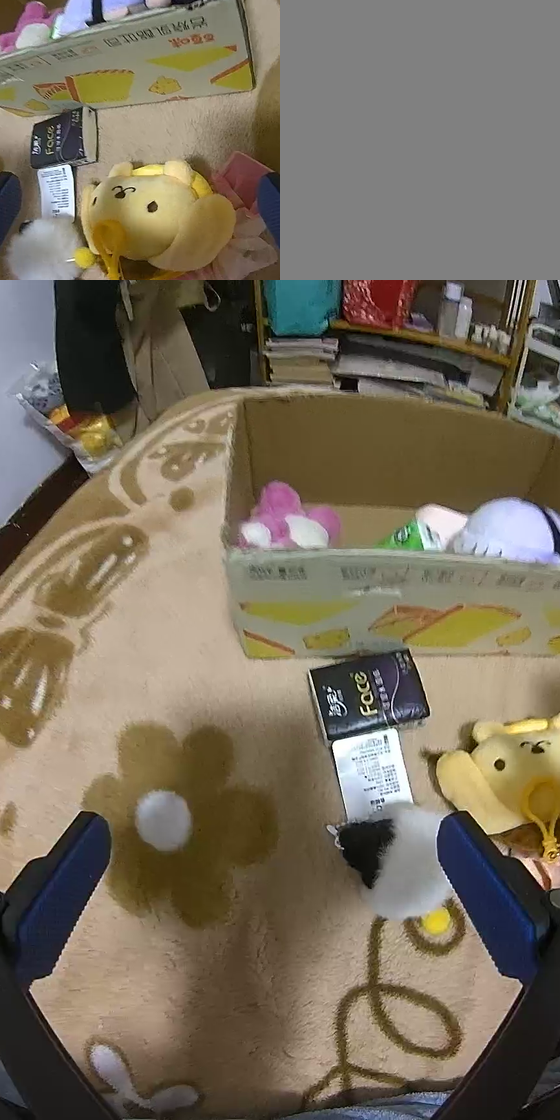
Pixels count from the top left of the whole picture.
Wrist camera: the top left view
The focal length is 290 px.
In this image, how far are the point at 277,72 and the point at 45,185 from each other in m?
0.22

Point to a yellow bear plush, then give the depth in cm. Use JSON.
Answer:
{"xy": [159, 213], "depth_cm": 15.7}

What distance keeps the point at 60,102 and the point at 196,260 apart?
0.569 ft

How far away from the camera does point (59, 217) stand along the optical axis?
9.46 inches

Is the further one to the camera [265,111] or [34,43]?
[34,43]

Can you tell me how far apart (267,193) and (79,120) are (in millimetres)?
176

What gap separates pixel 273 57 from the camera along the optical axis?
0.21 meters

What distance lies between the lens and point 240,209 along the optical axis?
17.0 cm

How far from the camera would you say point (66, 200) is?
0.801 ft

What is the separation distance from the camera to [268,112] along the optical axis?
0.20m

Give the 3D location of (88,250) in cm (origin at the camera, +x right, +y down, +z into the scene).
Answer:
(-3.6, 8.0, 19.7)

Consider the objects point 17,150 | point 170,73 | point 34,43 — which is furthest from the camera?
point 17,150

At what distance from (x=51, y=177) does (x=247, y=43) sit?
0.20 m

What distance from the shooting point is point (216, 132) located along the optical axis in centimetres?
21.3

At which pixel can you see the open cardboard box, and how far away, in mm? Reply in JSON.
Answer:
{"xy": [121, 72], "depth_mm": 190}

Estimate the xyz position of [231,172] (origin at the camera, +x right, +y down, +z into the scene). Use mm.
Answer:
(59, 22, 183)

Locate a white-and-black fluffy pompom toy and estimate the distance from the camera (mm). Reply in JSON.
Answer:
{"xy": [44, 252], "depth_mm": 196}

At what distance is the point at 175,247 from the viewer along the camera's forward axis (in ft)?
0.48

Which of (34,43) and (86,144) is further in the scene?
(34,43)

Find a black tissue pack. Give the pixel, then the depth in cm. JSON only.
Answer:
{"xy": [64, 137], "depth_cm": 24.3}

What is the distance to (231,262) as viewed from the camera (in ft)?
0.52
